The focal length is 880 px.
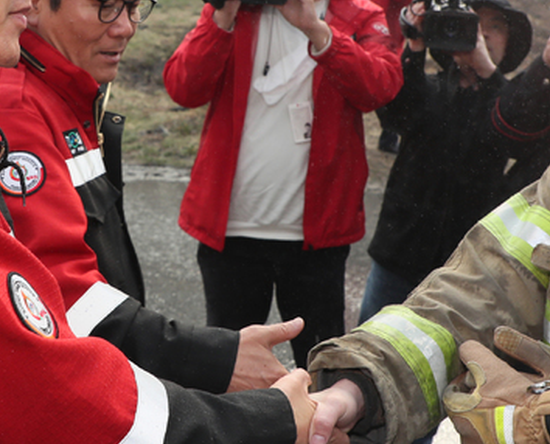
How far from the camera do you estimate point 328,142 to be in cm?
354

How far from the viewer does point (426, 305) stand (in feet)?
6.69

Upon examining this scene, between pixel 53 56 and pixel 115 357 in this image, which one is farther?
pixel 53 56

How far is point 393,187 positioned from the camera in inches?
148

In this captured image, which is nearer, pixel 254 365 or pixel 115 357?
pixel 115 357

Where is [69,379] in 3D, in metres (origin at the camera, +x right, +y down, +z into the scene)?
(-0.31, 0.24, 1.34)

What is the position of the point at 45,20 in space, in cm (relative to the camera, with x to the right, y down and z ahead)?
(-63, -55, 243)

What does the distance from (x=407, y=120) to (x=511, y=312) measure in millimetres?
1831

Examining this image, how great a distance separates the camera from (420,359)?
197 cm

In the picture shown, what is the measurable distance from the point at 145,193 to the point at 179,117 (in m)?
2.82

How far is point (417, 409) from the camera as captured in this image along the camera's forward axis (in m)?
1.99

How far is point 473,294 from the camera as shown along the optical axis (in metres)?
2.02

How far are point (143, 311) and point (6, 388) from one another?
3.09 ft

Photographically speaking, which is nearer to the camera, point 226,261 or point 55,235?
point 55,235

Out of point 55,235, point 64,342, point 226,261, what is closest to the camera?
point 64,342

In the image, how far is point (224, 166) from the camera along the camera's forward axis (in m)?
3.52

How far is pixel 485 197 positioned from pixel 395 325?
1.82 metres

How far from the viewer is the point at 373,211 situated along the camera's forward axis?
7.82 m

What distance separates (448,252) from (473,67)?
79 centimetres

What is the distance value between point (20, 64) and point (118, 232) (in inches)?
20.3

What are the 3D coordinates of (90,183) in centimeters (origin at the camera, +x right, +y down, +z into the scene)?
(-48, -10, 232)

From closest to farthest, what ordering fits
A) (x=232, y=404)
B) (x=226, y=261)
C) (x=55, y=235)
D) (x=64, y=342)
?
(x=64, y=342), (x=232, y=404), (x=55, y=235), (x=226, y=261)

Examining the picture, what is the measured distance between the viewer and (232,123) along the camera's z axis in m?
3.55
